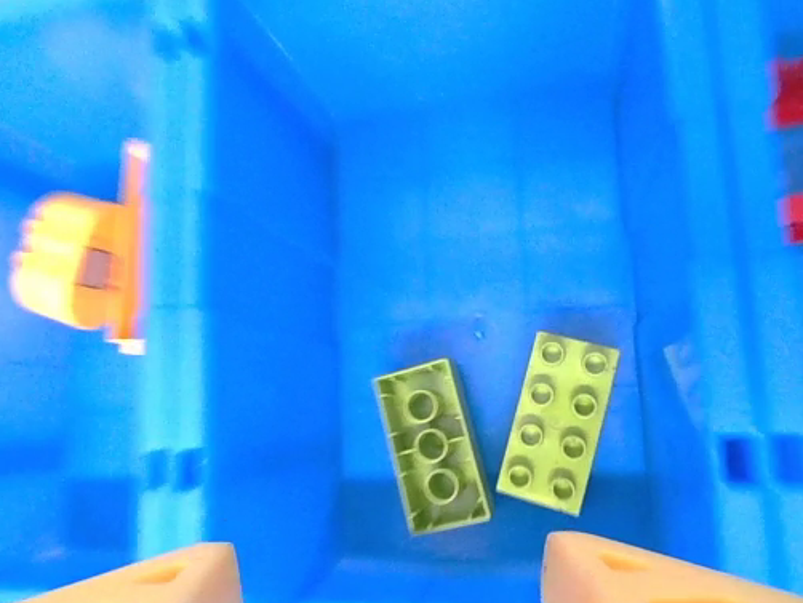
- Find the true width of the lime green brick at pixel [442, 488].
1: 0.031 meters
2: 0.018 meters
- 1: 0.031 meters
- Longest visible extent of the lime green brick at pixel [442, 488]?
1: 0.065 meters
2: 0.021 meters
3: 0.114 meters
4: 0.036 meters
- 1: 0.065 meters
